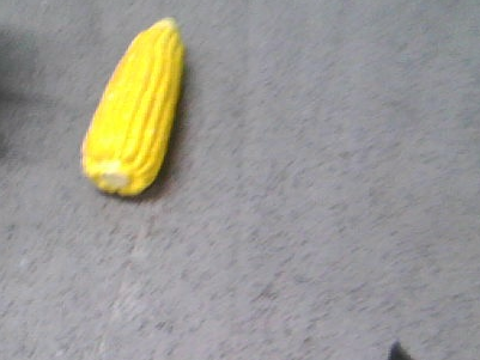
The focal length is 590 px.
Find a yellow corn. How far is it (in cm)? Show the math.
Pixel: (131, 128)
Opposite edges: (104, 91), (173, 118)
Size in pixels = sqrt((173 - 104)^2 + (118 - 91)^2) = 74 px
True size: about 4.9 cm
Distance from the camera = focal length * true size / size in pixels = 590 * 4.9 / 74 = 39.1 cm
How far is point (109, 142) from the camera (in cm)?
35.8
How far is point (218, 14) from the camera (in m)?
0.53
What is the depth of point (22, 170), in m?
0.40
